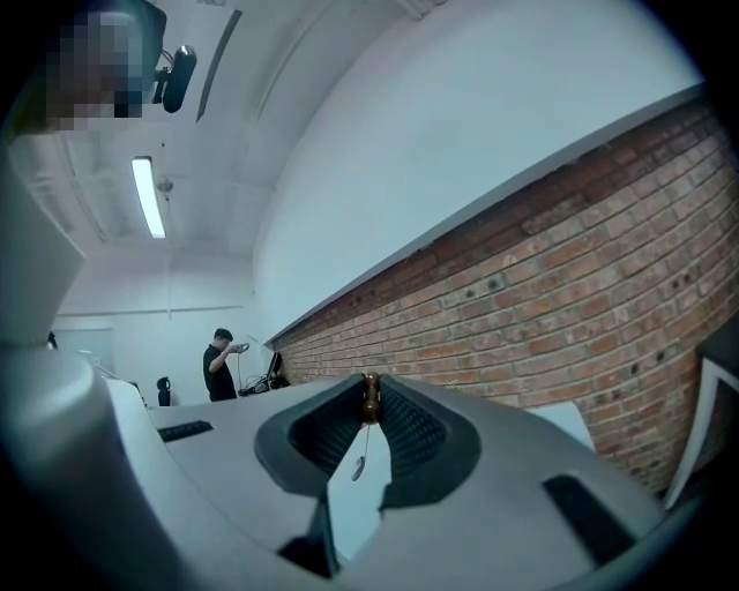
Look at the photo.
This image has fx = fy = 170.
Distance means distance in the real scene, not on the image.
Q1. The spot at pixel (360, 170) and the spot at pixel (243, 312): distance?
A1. Approx. 298.0 centimeters.

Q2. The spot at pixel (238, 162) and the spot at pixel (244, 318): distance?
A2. Approx. 232.6 centimeters.

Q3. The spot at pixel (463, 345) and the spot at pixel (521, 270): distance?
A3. Approx. 31.8 centimeters.

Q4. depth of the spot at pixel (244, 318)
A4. Approx. 256.6 centimeters.

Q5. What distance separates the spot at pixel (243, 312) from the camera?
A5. Approx. 258.6 centimeters.

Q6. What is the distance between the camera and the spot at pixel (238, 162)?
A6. Approx. 131.9 centimeters.

